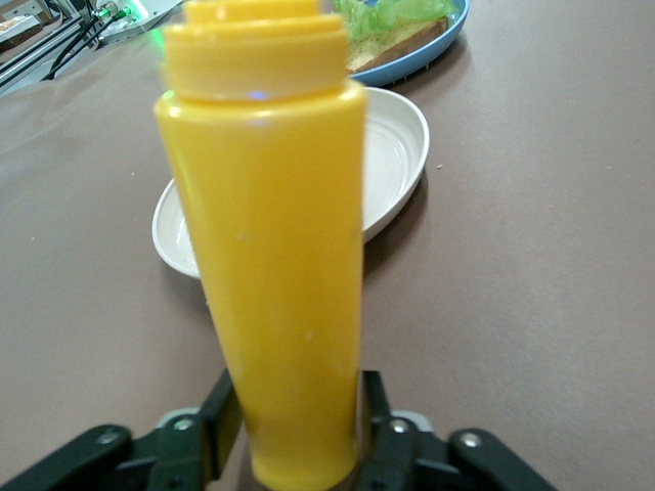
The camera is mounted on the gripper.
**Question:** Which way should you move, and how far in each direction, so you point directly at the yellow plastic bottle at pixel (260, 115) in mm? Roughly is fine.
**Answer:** Left by 3 millimeters / up by 94 millimeters

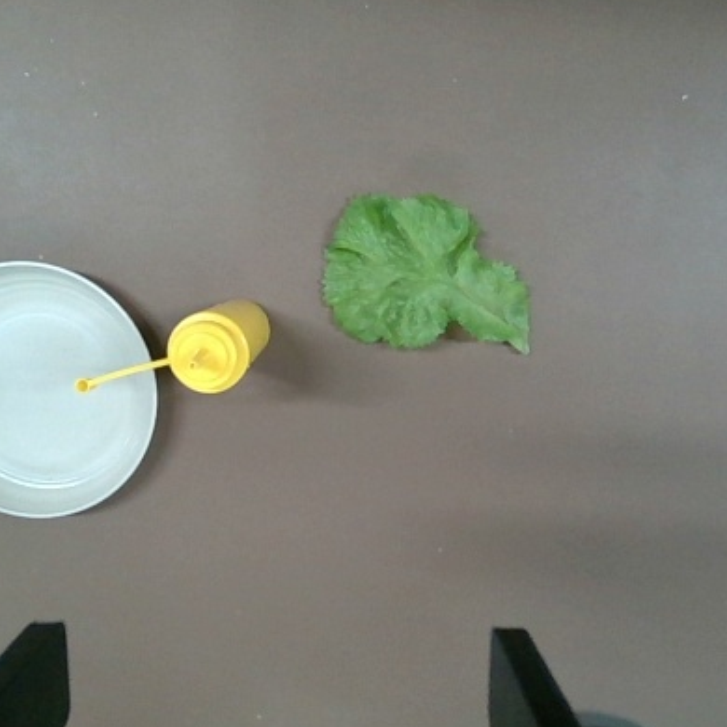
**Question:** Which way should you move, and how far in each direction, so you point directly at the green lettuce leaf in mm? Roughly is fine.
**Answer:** Right by 71 millimeters / up by 95 millimeters

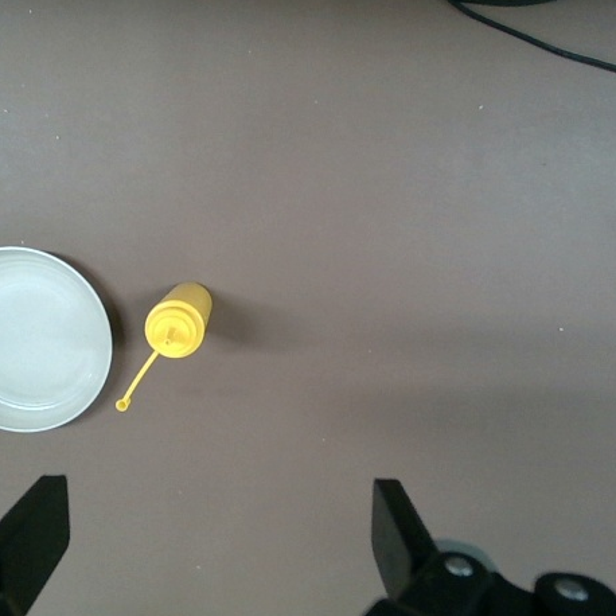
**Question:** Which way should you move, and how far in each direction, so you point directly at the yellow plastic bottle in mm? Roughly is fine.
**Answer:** Left by 51 millimeters / up by 15 millimeters

